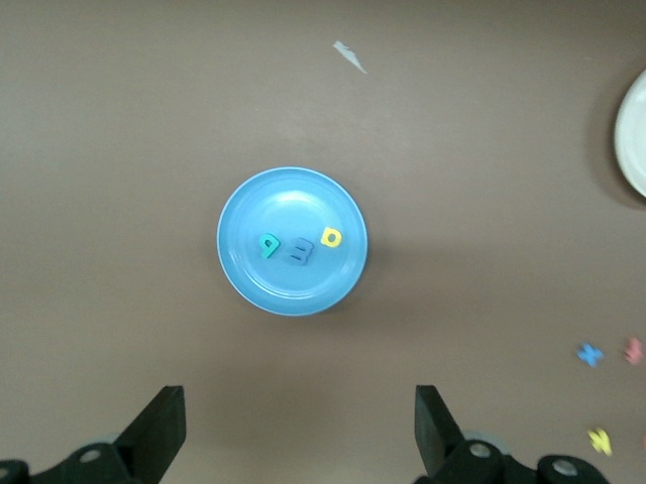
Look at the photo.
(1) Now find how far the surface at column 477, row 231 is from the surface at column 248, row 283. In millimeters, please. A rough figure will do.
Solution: 316 mm.
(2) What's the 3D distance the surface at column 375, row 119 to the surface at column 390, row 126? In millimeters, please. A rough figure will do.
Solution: 20 mm.
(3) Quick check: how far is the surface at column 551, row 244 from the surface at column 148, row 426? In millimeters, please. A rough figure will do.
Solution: 540 mm.
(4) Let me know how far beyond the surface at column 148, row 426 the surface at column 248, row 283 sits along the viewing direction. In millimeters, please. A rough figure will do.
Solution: 412 mm.
